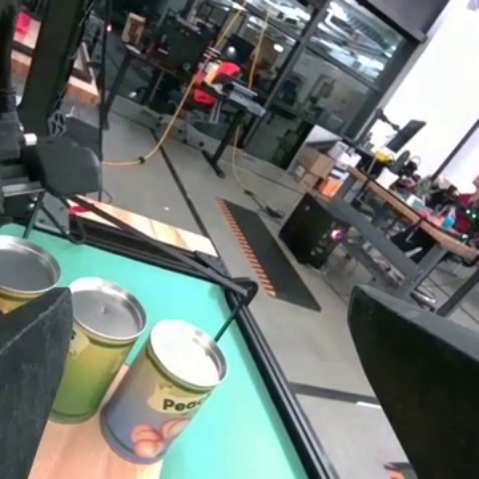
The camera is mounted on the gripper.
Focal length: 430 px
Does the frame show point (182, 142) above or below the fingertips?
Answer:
above
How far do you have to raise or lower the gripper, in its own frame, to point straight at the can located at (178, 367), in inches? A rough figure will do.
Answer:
down 6
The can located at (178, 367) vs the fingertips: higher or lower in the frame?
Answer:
lower
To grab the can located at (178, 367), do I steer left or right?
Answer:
left
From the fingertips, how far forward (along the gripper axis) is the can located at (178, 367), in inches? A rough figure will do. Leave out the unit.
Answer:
7
